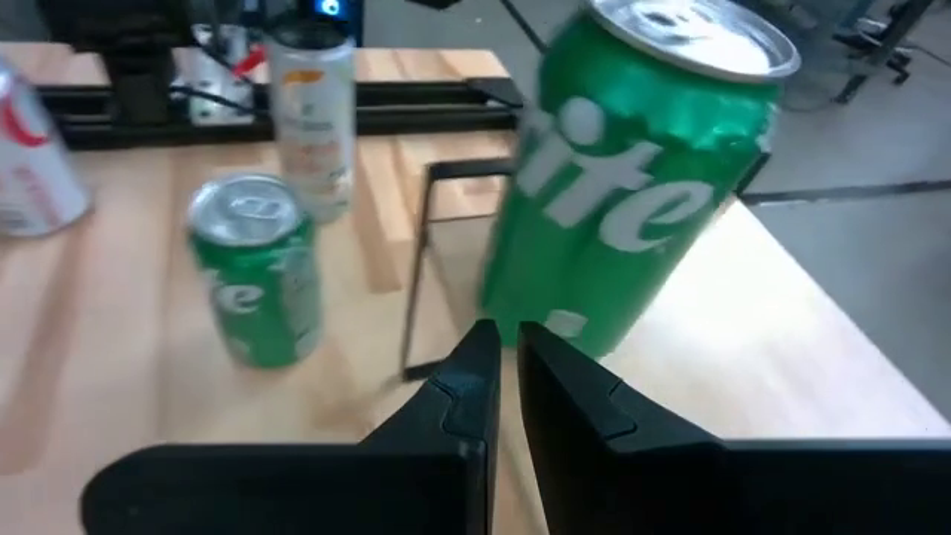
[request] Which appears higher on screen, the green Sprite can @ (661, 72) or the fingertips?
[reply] In the image, the green Sprite can @ (661, 72) appears higher than the fingertips.
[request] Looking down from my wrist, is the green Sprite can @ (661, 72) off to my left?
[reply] No
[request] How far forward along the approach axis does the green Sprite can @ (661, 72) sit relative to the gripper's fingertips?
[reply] It's 2.5 cm.
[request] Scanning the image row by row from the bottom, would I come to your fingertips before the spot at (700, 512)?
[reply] No.
